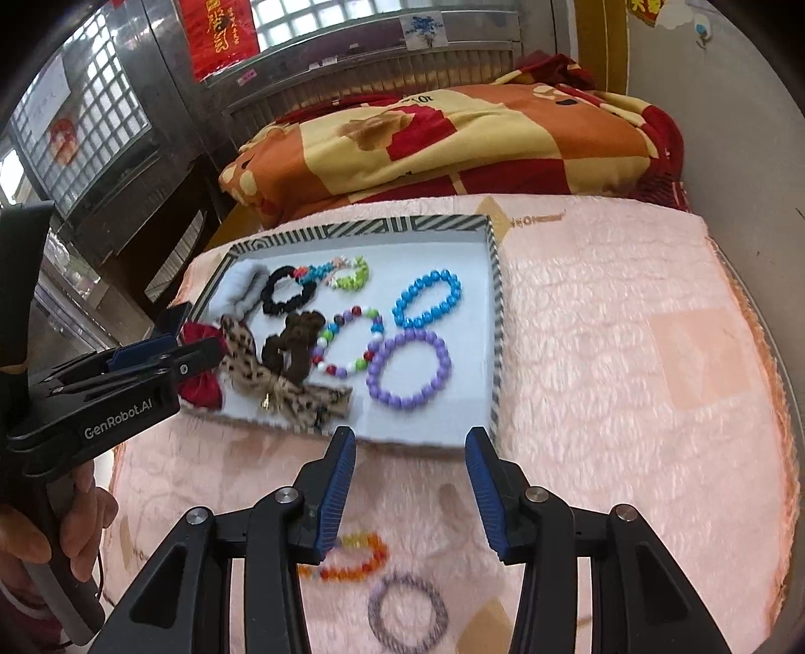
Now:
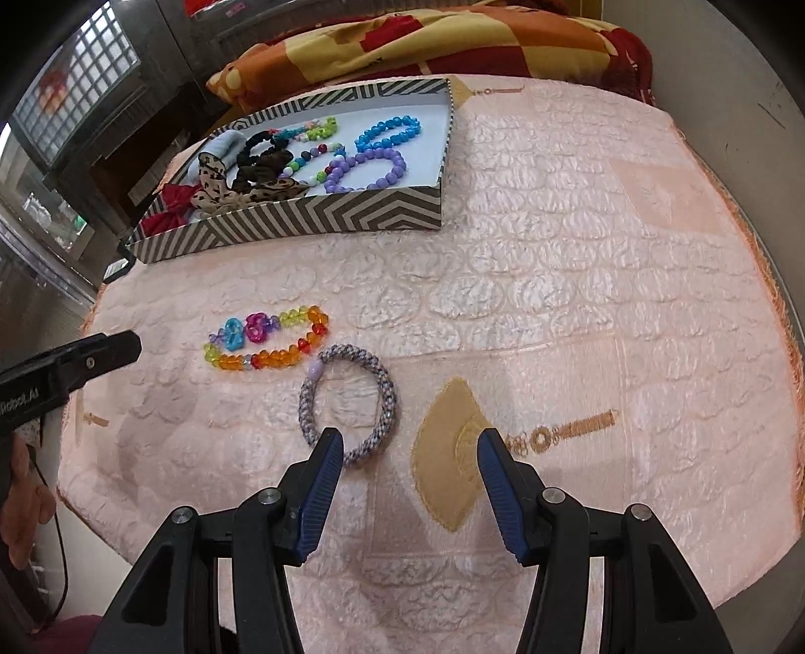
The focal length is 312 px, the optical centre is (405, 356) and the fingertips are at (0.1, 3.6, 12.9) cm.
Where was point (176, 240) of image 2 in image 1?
[213, 416]
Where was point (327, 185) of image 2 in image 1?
[370, 383]
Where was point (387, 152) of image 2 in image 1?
[429, 335]
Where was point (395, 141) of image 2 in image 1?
[436, 313]
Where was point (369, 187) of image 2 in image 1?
[415, 399]
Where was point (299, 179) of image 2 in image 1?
[336, 361]
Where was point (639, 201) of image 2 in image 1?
[674, 378]
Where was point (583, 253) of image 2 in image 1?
[612, 467]
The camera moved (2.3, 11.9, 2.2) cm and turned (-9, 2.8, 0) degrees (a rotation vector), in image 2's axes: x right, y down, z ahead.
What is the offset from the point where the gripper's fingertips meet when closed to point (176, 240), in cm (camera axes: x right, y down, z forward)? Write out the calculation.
In image 1: (213, 416)
Lens distortion: too large to triangulate
Depth by eye ≈ 20.5 cm
Right of the camera ≈ -20.2 cm
Down from the camera ≈ -10.2 cm
Offset = (right, down, depth) − fingertips = (-20.2, -10.2, 20.5) − (0.1, 3.6, 12.9) = (-20.3, -13.8, 7.6) cm
If I closed now, would that point be between the fingertips? no
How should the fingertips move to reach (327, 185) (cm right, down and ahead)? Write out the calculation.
In image 1: (370, 383)
Lens distortion: too large to triangulate
Depth by eye ≈ 21.3 cm
Right of the camera ≈ -6.1 cm
Down from the camera ≈ -13.5 cm
Offset = (right, down, depth) − fingertips = (-6.1, -13.5, 21.3) − (0.1, 3.6, 12.9) = (-6.2, -17.1, 8.4) cm
If I closed now, would that point be between the fingertips? no
